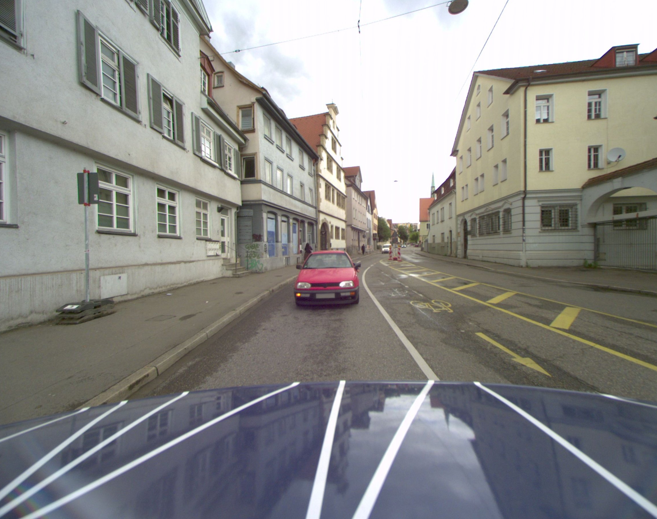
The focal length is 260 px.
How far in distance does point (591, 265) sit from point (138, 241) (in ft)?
68.3

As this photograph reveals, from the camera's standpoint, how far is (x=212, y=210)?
1166 centimetres

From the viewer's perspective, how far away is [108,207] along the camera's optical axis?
22.5ft

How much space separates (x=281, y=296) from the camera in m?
9.27

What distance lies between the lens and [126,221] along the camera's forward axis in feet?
24.3

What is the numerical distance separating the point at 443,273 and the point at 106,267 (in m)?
14.3

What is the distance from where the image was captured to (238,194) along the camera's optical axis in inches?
536

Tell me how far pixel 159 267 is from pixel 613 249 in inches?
876

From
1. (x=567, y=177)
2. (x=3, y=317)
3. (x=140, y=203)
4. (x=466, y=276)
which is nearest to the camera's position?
(x=3, y=317)

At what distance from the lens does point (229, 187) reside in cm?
1257

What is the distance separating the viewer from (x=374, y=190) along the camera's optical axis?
6156cm

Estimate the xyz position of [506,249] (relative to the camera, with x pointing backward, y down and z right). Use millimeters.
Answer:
(-16775, -659, 11925)

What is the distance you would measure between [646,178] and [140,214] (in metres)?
19.8

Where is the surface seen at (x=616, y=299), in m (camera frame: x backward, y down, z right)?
(-7.24, 1.18, 8.47)

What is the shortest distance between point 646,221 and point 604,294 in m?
6.49

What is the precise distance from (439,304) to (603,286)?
7.31 metres

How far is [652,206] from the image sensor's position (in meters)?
13.5

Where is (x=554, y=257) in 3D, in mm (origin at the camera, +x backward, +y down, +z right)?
(-14521, -103, 13234)

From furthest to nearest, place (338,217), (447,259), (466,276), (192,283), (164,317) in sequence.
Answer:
(338,217), (447,259), (466,276), (192,283), (164,317)

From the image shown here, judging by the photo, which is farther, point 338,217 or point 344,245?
point 344,245

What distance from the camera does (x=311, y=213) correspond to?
2259 centimetres

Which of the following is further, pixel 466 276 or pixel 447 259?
pixel 447 259

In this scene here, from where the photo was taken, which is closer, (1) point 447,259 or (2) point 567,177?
(2) point 567,177
